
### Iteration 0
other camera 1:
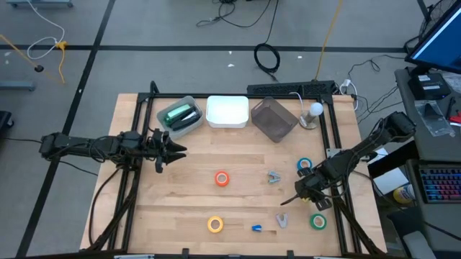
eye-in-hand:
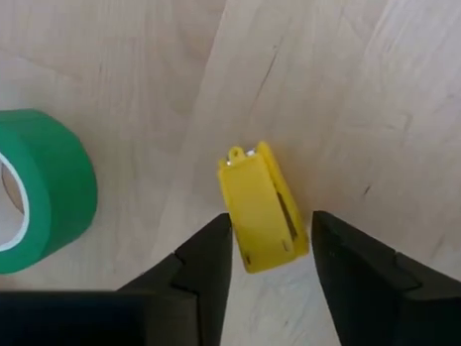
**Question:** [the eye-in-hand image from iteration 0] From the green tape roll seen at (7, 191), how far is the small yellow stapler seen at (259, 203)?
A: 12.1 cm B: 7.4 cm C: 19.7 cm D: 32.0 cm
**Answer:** A


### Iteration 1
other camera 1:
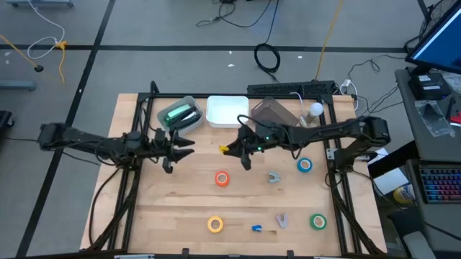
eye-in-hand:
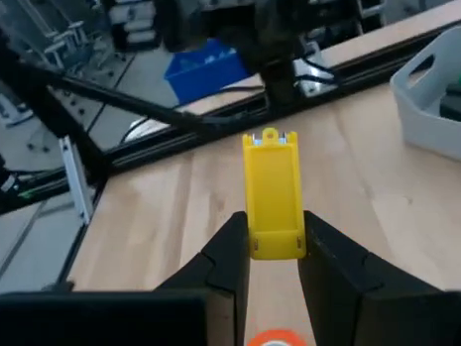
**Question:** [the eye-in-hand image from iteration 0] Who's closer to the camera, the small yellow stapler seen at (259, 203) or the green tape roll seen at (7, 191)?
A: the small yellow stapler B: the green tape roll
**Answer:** A

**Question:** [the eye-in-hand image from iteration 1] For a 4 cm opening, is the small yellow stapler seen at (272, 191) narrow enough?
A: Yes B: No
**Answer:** A

